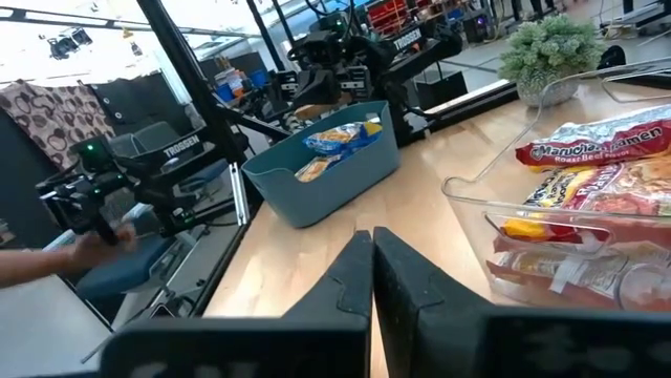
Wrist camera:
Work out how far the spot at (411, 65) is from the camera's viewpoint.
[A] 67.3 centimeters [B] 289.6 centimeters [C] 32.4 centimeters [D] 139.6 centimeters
A
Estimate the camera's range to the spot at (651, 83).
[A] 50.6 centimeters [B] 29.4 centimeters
A
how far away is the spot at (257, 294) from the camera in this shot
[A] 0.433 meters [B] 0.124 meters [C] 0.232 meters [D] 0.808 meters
A
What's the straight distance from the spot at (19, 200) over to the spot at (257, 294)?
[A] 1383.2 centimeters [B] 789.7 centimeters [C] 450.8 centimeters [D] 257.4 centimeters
D
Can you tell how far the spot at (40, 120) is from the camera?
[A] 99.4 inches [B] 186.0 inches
A
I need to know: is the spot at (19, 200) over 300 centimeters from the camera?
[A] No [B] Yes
A
